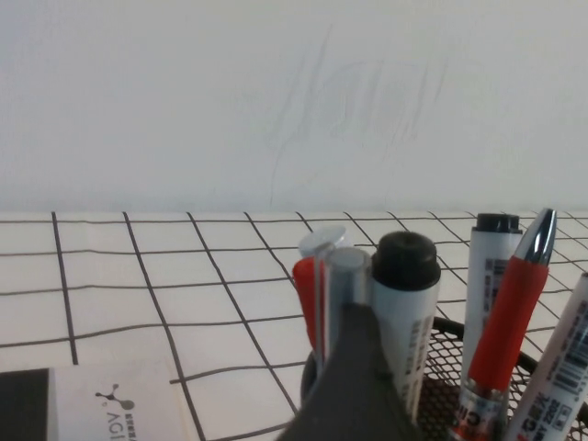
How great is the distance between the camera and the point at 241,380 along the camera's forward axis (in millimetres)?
315

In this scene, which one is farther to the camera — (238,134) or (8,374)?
(238,134)

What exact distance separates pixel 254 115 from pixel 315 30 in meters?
0.080

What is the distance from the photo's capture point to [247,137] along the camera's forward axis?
1.495 ft

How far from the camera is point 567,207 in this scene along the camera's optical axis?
67.5 centimetres

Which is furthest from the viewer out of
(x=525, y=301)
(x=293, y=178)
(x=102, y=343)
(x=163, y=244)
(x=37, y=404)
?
(x=293, y=178)

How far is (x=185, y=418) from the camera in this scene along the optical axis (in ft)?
0.924

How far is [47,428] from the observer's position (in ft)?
0.847

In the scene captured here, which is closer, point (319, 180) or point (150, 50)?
point (150, 50)

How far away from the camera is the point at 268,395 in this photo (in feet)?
1.016

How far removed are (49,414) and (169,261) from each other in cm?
16.3

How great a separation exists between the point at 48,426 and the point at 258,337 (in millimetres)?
133

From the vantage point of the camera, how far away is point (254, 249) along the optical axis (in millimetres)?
455

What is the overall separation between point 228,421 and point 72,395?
0.257 feet

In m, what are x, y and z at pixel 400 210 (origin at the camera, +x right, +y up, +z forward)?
(0.106, 0.015, 0.569)

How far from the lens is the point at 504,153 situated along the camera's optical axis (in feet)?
1.904

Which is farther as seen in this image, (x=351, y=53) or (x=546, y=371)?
(x=351, y=53)

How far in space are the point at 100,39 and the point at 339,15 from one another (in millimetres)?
175

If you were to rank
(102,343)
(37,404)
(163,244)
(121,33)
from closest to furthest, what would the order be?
1. (37,404)
2. (102,343)
3. (121,33)
4. (163,244)

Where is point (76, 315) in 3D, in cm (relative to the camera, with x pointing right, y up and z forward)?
(-13.0, -5.3, 33.5)

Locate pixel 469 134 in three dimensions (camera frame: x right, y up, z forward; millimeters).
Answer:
(170, 89, 548)

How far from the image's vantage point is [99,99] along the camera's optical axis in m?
0.392

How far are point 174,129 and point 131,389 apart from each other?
208 mm
